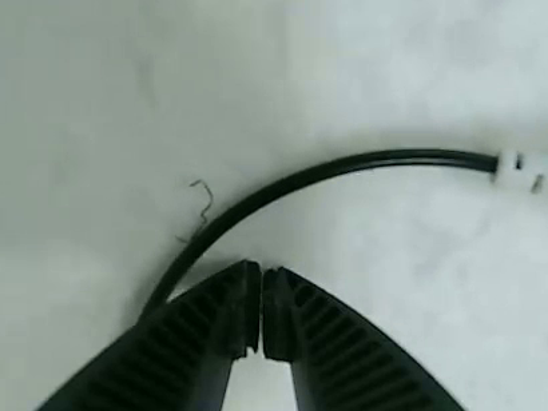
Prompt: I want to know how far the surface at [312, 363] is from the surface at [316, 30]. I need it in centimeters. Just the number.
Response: 7.2

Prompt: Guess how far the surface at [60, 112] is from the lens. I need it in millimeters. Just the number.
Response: 134

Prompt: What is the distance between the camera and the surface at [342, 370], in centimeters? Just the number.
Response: 9.9

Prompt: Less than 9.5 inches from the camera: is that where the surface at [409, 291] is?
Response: Yes

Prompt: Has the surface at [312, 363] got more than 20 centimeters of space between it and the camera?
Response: No

